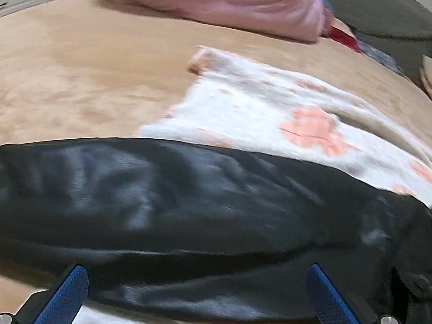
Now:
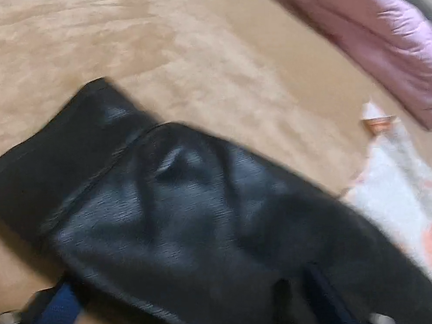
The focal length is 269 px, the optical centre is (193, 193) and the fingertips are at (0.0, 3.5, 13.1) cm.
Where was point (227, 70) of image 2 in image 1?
[43, 97]
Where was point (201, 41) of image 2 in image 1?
[26, 87]
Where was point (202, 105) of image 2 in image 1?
[21, 131]
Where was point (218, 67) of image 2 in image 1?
[36, 99]
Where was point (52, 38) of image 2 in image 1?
out of view
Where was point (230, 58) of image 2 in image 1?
[47, 87]
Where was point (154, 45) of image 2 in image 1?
out of view
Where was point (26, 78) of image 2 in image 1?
out of view
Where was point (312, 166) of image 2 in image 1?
[109, 128]
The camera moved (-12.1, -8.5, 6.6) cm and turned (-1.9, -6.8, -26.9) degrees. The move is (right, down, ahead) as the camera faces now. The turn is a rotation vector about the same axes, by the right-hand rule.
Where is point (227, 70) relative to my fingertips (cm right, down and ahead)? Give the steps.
Same point in image 1: (43, 97)
Lens distortion: too large to triangulate
Depth by eye ≈ 25.4 cm
Right of the camera ≈ 3.5 cm
Down from the camera ≈ -12.6 cm
From the fingertips = (right, down, depth) - fingertips = (3.5, -12.6, 25.4) - (0.0, 3.5, 13.1) = (3.5, -16.1, 12.3) cm
Between the fingers? no
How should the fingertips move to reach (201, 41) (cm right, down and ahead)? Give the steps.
Same point in image 1: (26, 87)
Lens distortion: too large to triangulate
Depth by eye ≈ 27.0 cm
Right of the camera ≈ 0.8 cm
Down from the camera ≈ -17.2 cm
From the fingertips = (right, down, depth) - fingertips = (0.8, -17.2, 27.0) - (0.0, 3.5, 13.1) = (0.8, -20.7, 13.9) cm
Between the fingers? no
